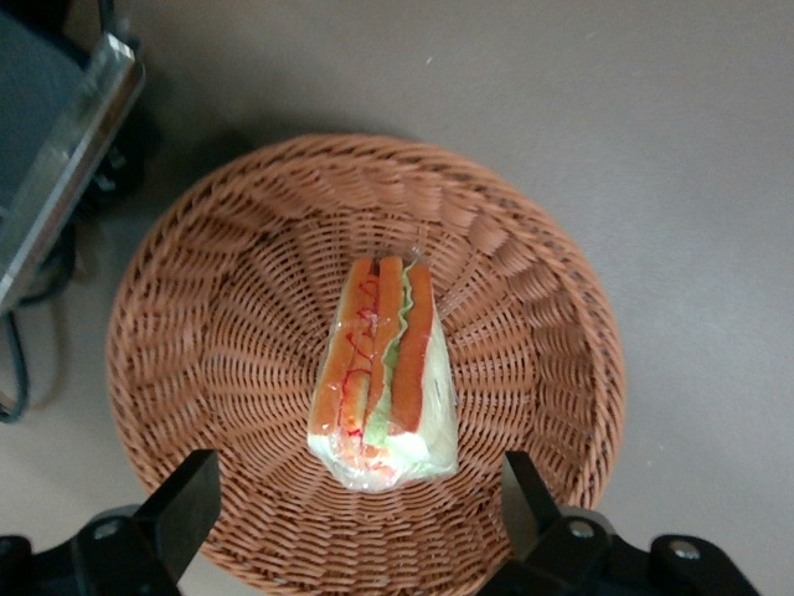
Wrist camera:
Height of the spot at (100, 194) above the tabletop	0.03 m
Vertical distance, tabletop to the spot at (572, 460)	0.05 m
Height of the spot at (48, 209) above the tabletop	0.08 m
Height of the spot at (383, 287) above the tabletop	0.05 m
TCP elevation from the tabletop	0.15 m
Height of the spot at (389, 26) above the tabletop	0.00 m
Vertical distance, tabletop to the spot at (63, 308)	0.00 m
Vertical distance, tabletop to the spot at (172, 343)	0.03 m
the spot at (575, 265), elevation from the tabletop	0.06 m
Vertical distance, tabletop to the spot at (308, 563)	0.04 m
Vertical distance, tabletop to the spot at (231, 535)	0.04 m
